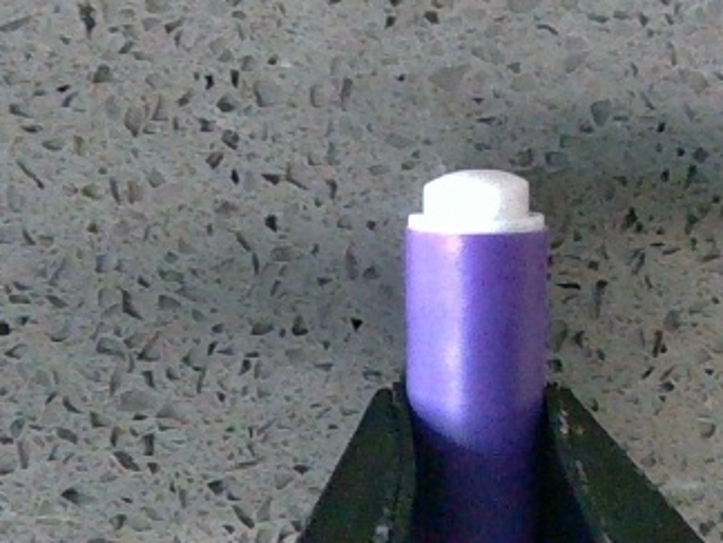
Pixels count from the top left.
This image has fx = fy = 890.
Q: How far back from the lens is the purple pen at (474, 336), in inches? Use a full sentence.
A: The distance from the camera to the purple pen at (474, 336) is 3.5 inches.
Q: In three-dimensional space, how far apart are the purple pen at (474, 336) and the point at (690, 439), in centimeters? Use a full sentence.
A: The straight-line distance between the purple pen at (474, 336) and the point at (690, 439) is 3.9 centimeters.
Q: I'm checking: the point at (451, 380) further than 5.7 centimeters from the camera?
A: yes
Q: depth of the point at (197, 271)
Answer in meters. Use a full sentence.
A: Measured from the camera, the point at (197, 271) is 0.104 meters away.
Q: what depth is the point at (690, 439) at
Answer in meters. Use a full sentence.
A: Along the camera's viewing axis, the point at (690, 439) is 0.109 meters out.
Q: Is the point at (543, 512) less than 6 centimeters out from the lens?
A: no
